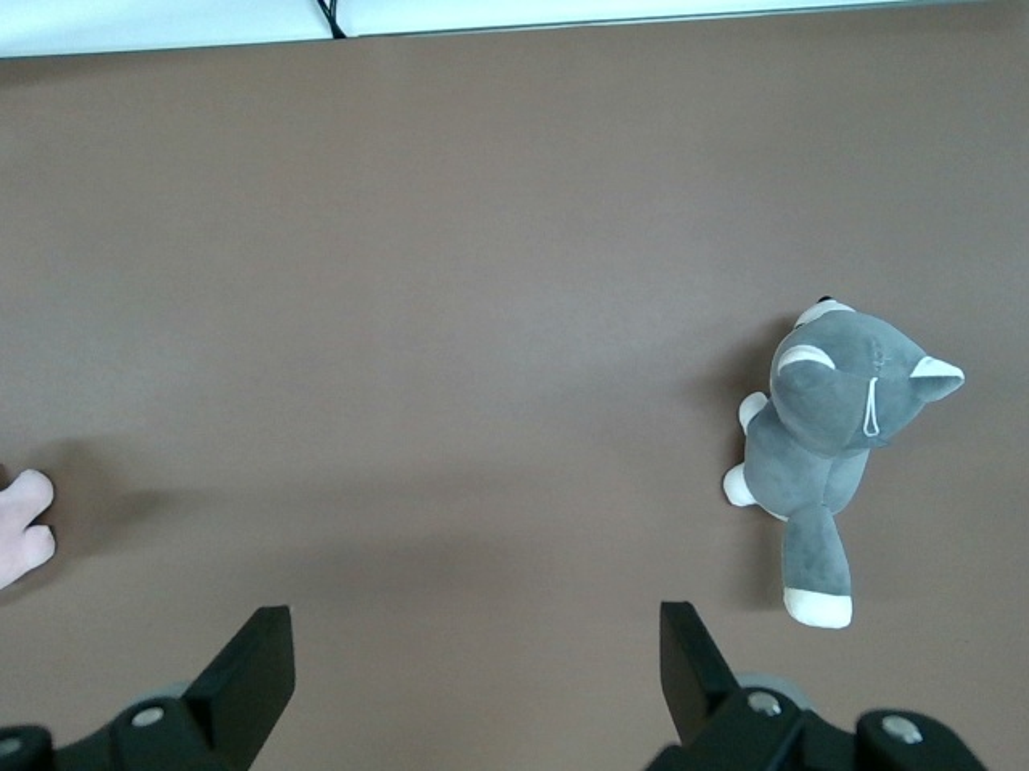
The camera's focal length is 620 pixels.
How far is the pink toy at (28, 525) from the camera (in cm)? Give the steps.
Physical span ≈ 9.5 cm
Endpoints: (28, 471), (28, 571)
Span in pixels = 571 − 471 = 100 px
Distance from the camera = focal length × physical span / span in pixels = 620 × 9.5 / 100 = 58.9 cm
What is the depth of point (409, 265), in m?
0.62
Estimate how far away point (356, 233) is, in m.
0.62
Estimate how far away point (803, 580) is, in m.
0.51
